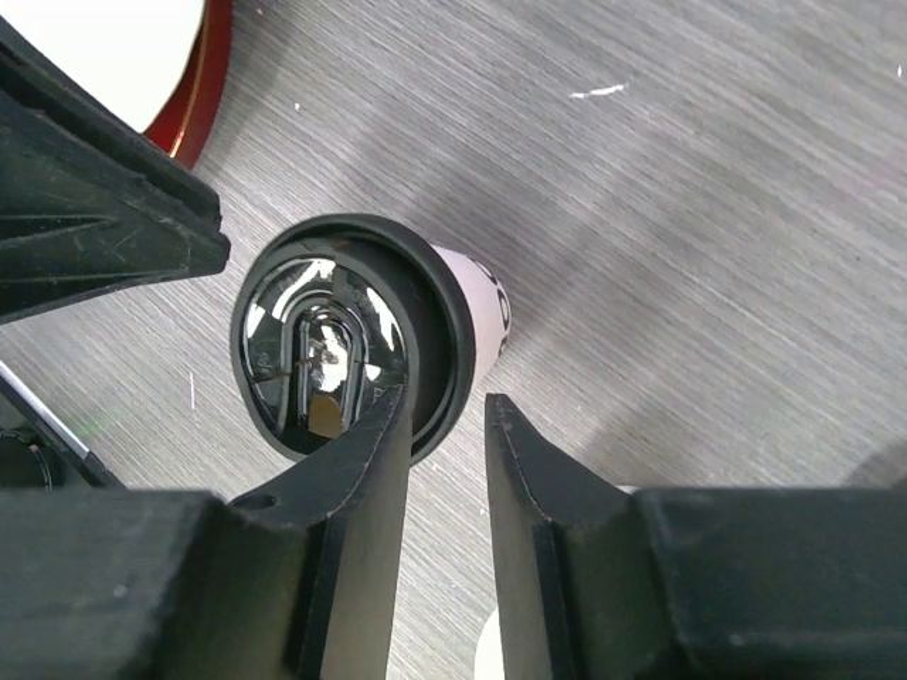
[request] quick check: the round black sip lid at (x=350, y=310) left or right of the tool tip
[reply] left
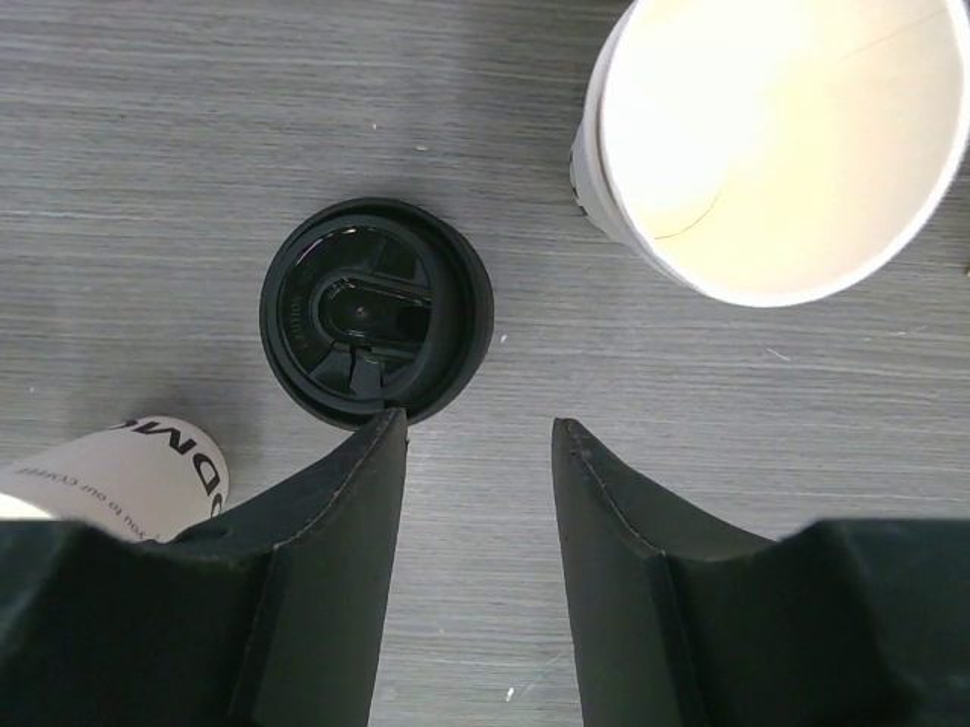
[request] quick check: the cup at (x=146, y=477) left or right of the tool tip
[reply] left
